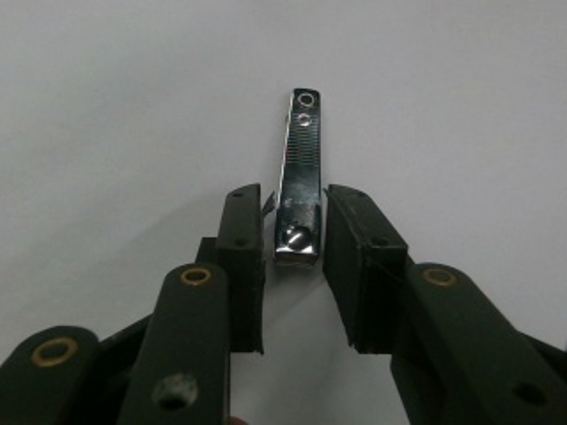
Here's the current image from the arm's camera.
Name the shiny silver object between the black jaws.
A nail clipper
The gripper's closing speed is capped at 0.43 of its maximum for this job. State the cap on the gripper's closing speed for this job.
The closing speed is capped at 0.43 of the gripper's maximum.
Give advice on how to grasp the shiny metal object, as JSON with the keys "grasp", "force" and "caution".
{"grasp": "close the jaws on its long sides", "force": "gentle but firm", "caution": "the smooth metal may slip"}
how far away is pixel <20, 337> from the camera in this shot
3.8 inches.
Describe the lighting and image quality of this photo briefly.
Dim, soft lighting; slightly grainy
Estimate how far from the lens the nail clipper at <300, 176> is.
3.9 inches.
